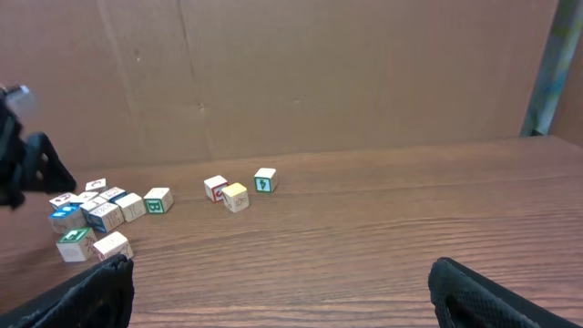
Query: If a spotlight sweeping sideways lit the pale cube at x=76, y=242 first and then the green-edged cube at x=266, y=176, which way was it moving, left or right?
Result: Right.
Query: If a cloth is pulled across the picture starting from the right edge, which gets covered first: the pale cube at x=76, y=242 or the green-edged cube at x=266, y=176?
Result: The green-edged cube.
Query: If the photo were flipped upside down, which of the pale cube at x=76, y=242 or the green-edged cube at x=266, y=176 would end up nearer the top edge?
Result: The pale cube.
